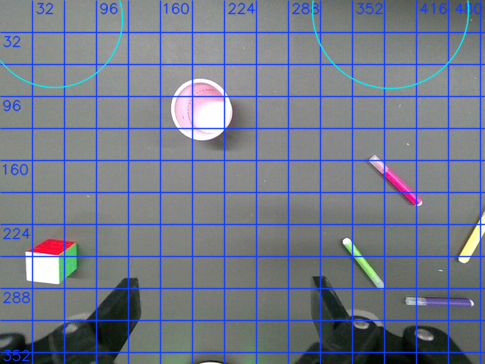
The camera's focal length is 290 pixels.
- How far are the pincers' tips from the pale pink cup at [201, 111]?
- Approx. 0.421 m.
